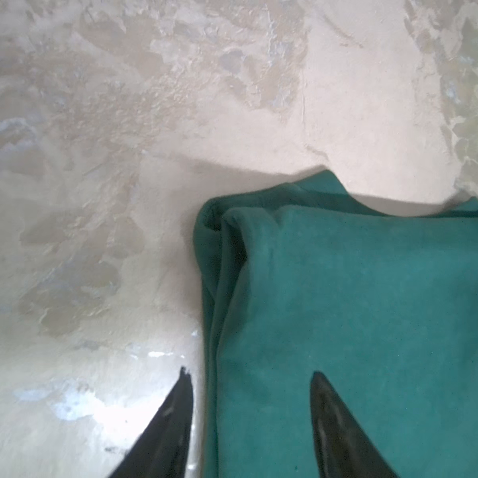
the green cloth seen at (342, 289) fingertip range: 7 centimetres
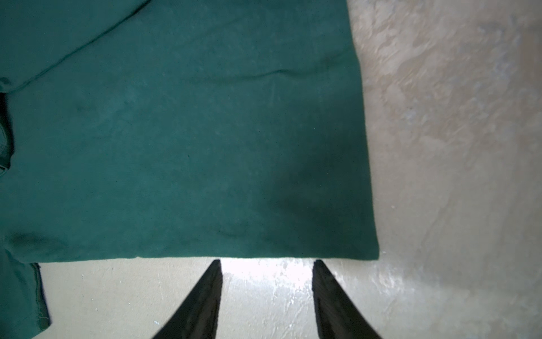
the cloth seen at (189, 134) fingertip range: 11 centimetres
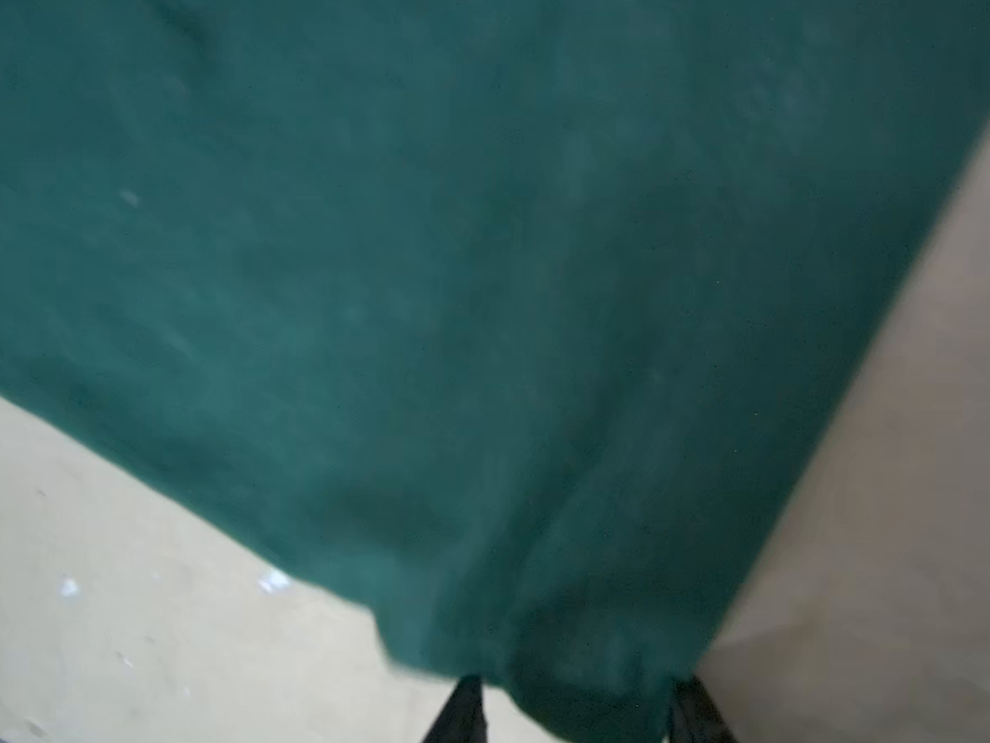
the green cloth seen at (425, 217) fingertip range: 8 centimetres
